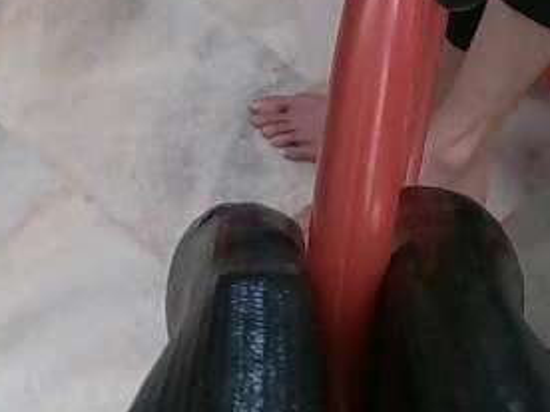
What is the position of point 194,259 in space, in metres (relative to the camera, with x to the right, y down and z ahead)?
(-0.008, 0.006, 0.082)

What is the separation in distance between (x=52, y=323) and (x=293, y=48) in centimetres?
46.3

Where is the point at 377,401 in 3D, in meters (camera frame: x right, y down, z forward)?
(0.010, 0.018, 0.076)

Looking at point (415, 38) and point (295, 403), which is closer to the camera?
point (295, 403)

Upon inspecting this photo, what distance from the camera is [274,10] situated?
1056 millimetres

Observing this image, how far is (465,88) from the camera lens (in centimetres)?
75.1

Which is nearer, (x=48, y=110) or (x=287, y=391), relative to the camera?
(x=287, y=391)

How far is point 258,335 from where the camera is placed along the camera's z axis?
0.067m

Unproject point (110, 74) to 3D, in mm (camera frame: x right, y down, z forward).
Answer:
(-198, -158, 962)

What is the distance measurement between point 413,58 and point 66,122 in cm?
87.9

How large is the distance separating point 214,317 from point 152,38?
3.172ft

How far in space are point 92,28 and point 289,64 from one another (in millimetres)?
249

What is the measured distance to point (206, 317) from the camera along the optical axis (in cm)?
6.9

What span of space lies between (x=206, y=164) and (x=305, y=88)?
171 millimetres

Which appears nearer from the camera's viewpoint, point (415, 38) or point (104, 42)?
point (415, 38)

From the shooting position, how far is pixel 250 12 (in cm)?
104.7

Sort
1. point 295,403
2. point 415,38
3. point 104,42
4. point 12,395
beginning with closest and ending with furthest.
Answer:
point 295,403 → point 415,38 → point 12,395 → point 104,42

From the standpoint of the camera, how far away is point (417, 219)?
0.277 feet

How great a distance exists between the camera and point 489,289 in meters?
0.073

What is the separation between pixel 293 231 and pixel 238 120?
885 millimetres

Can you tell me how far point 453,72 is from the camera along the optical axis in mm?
785

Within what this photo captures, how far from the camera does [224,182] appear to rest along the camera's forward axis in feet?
3.025

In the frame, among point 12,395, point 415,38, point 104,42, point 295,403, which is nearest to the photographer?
point 295,403
